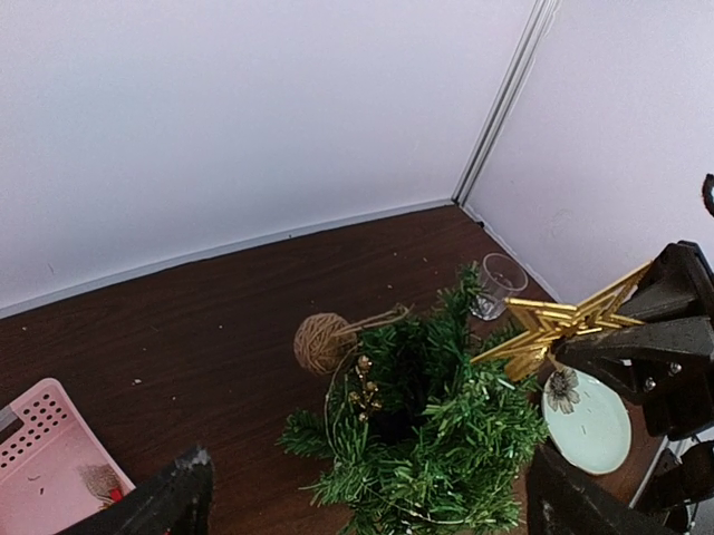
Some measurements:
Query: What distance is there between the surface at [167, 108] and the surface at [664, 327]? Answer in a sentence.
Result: That's roughly 20.9 in.
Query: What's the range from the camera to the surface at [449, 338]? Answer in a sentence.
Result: The depth is 9.1 in.
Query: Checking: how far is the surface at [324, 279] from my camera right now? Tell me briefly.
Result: 23.6 in, roughly.
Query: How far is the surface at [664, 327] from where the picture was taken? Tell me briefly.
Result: 5.3 in or so.
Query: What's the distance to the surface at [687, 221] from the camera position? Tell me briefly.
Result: Close to 19.4 in.
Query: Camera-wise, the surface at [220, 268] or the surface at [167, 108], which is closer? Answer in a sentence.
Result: Pretty sure it's the surface at [167, 108].
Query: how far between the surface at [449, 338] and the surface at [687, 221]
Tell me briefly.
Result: Looks like 23.5 in.
